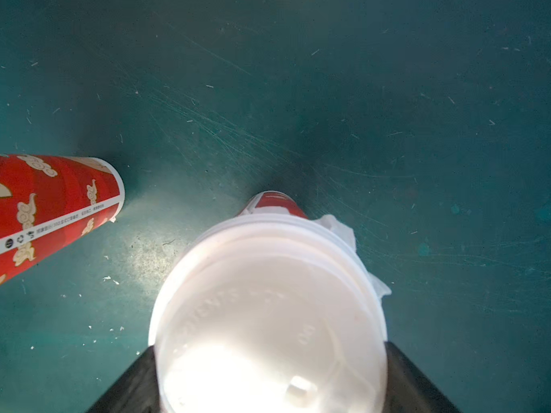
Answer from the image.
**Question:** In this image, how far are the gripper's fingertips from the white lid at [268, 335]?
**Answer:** approximately 0.021 m

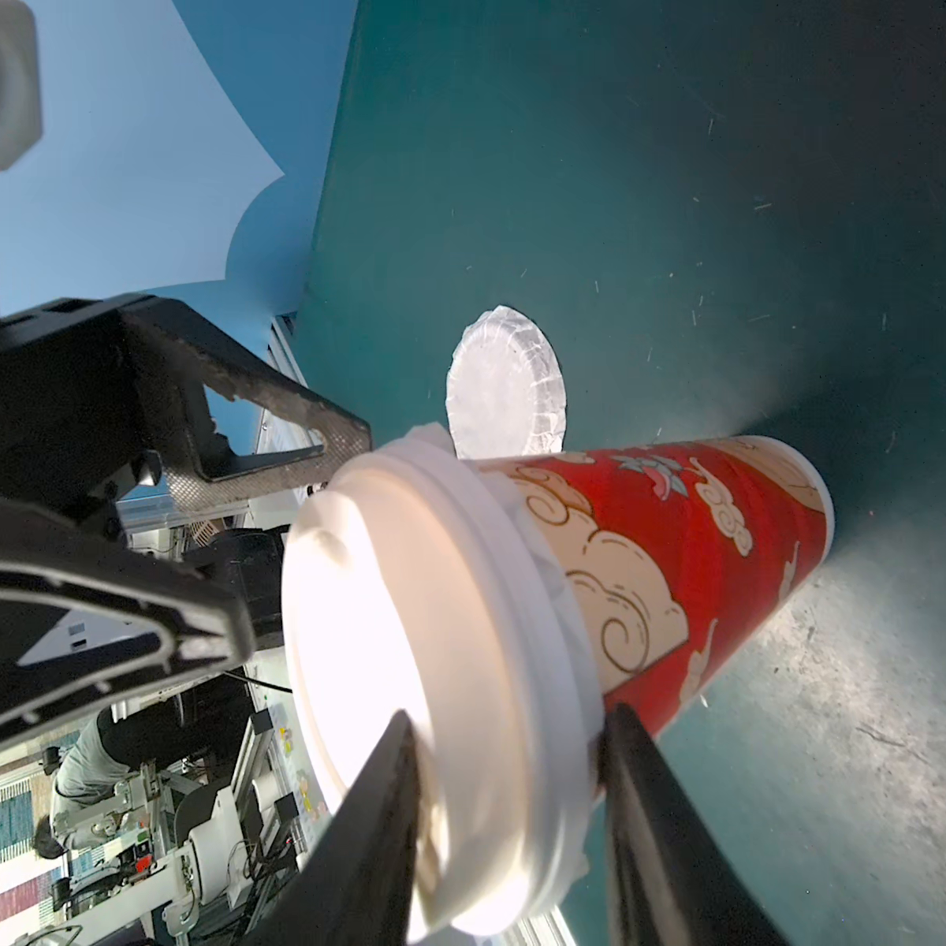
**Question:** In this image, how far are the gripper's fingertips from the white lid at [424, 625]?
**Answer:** approximately 0.031 m

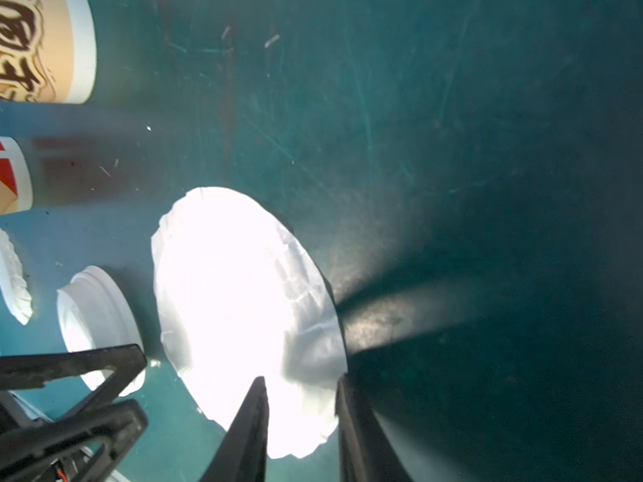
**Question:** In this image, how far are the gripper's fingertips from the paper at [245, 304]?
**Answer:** approximately 0.039 m

